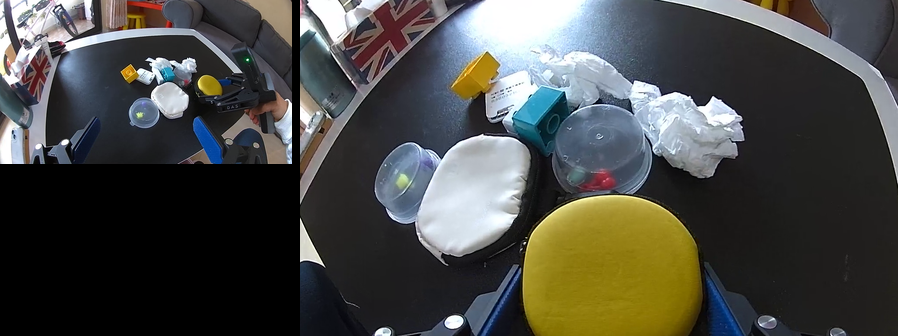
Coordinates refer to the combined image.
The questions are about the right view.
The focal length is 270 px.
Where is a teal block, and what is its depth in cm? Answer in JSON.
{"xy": [541, 118], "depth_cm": 14.5}
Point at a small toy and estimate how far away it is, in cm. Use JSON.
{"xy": [406, 182], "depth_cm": 14.3}
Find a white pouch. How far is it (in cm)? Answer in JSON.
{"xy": [476, 199], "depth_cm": 14.0}
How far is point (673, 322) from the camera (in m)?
0.086
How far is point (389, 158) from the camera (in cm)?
15.2
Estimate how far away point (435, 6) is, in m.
0.302
